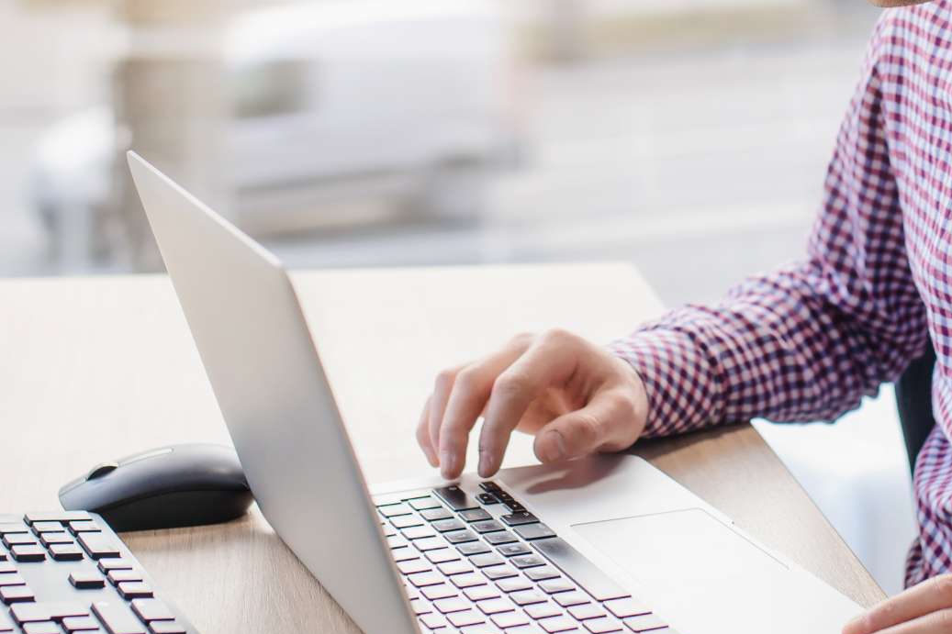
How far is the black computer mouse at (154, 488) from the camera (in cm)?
104.5
